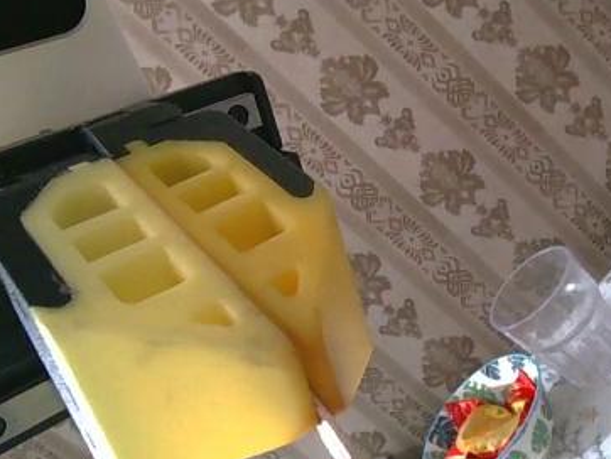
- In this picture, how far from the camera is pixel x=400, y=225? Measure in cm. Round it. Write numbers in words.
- Sixty-seven centimetres
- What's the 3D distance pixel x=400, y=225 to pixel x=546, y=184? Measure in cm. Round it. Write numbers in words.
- Sixteen centimetres
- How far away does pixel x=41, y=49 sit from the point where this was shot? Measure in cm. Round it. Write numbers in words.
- Fourteen centimetres
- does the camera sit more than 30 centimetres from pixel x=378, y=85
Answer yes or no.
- Yes
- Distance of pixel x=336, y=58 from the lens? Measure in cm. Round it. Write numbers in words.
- Sixty-four centimetres
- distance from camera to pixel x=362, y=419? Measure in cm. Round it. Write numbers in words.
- Seventy centimetres
